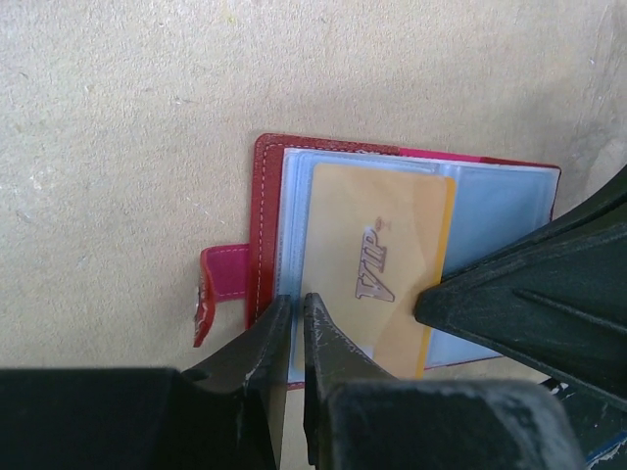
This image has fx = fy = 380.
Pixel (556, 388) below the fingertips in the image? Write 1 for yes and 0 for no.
1.
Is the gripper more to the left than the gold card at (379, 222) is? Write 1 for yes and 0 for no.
1
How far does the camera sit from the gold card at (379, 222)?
153 millimeters.
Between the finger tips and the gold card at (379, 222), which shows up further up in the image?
The gold card at (379, 222).
